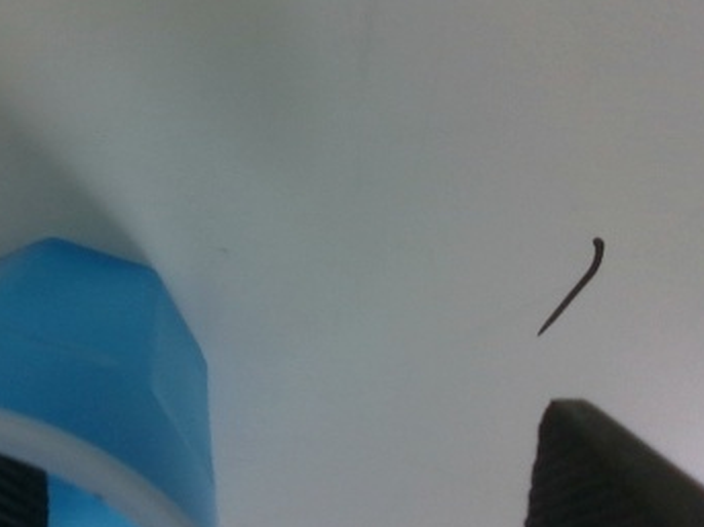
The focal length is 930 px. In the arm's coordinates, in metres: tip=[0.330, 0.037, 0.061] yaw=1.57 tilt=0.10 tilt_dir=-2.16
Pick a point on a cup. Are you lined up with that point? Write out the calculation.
Cup: pixel (44, 384)
Going straight down, the gripper lands at: (301, 297)
Offset right in the image ~ -0.037 m
Offset up in the image ~ 0.001 m
Image right, in the arm's axes = (cos(yaw), sin(yaw)) = (cos(1.57), sin(1.57)) = (0.001, 1.000)
Image up, in the arm's axes = (-sin(yaw), cos(yaw)) = (-1.000, 0.001)
Move = offset right * image right + offset up * image up = -0.037 * (0.001, 1.000) + 0.001 * (-1.000, 0.001) = (-0.001, -0.037) m
Target = tip + move = (0.330, 0.037) + (-0.001, -0.037) = (0.329, 0.000) m
Length of the move = sqrt((-0.001)**2 + (-0.037)**2) = 0.037 m
Lined up (within 0.02 m)? 0.037 >= 0.02, so no
